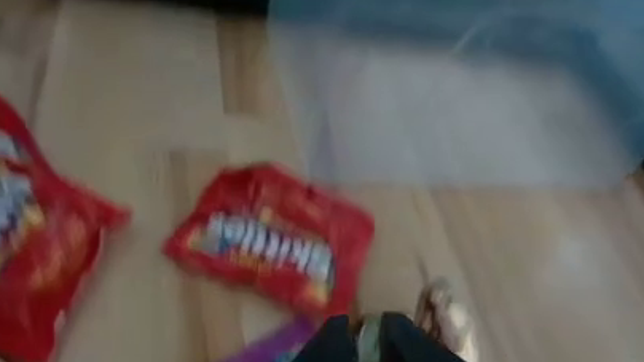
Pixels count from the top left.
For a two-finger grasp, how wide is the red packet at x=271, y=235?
8.0 cm

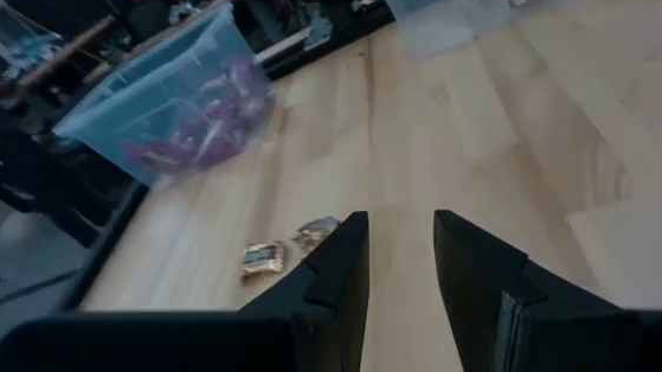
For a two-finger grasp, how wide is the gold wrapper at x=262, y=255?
2.6 cm

